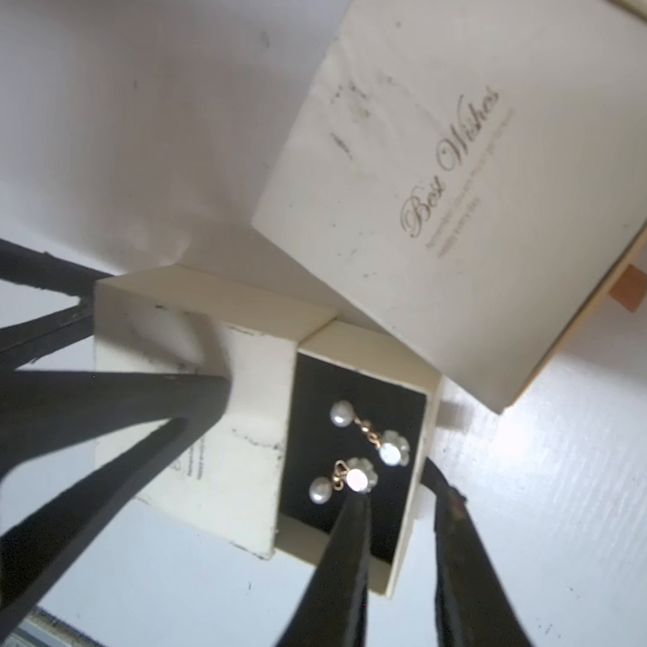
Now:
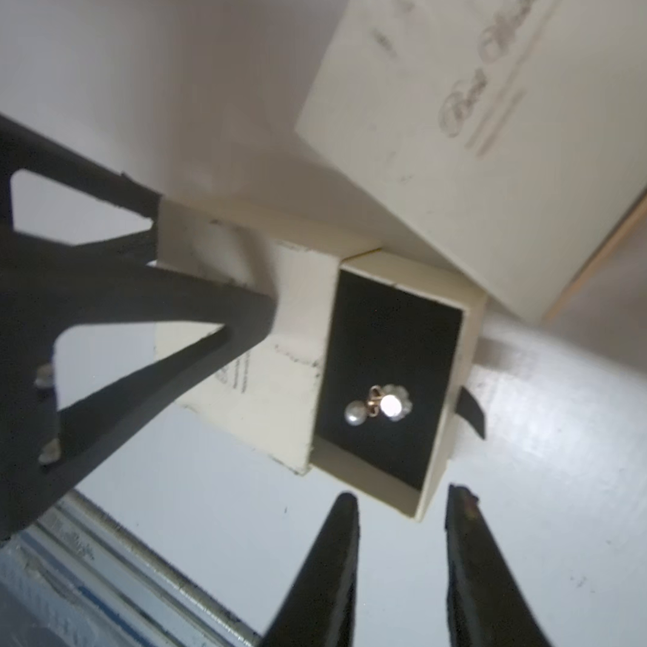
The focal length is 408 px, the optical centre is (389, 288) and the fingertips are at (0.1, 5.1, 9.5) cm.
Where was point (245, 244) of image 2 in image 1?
[194, 327]
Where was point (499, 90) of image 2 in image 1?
[456, 196]
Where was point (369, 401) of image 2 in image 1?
[334, 477]
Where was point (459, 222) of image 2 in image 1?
[422, 317]
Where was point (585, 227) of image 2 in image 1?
[542, 324]
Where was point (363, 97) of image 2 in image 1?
[322, 195]
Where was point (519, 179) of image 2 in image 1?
[478, 279]
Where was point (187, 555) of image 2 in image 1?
[139, 646]
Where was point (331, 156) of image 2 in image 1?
[290, 250]
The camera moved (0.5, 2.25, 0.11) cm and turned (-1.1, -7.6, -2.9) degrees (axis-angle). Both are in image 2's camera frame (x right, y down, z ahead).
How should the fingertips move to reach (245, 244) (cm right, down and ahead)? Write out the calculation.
Same point in image 1: (194, 327)
Lens distortion: small
Without the rotation = (194, 327) rotated by (1.1, 7.6, 2.9) degrees = (256, 309)
Parallax in y = 309 − 244 = 65 px
Pixels from centre = 309 − 288 = 21 px
Depth = (focal length × move down − pixels from centre × move ahead) / parallax = (408 × 2.25 − 21 × 0.11) / 65 = (918 − 2.31) / 65 = 915.69 / 65 = 14.1 cm
Right of the camera = (x − centre x) × depth / focal length = (245 − 389) × 14.1 / 408 = -5.0 cm
Down from the camera = (y − centre y) × depth / focal length = (244 − 288) × 14.1 / 408 = -1.5 cm
Offset = (right, down, depth) − fingertips = (-5.0, -1.5, 14.1) − (0.1, 5.1, 9.5) = (-5.1, -6.6, 4.6) cm
Would closing now pinch that exact spot? no
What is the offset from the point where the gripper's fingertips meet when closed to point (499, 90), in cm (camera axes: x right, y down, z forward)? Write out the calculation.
Same point in image 1: (456, 196)
Lens distortion: small
Without the rotation = (456, 196) rotated by (1.1, 7.6, 2.9) degrees = (519, 190)
Parallax in y = 190 − 90 = 100 px
Pixels from centre = 190 − 288 = -98 px
Depth = (focal length × move down − pixels from centre × move ahead) / parallax = (408 × 2.25 − (-98) × 0.11) / 100 = (918 − (-10.78)) / 100 = 928.78 / 100 = 9.3 cm
Right of the camera ≈ 2.5 cm
Down from the camera ≈ -4.2 cm
Offset = (right, down, depth) − fingertips = (2.5, -4.2, 9.3) − (0.1, 5.1, 9.5) = (2.4, -9.3, -0.2) cm
Would closing now pinch that exact spot? no
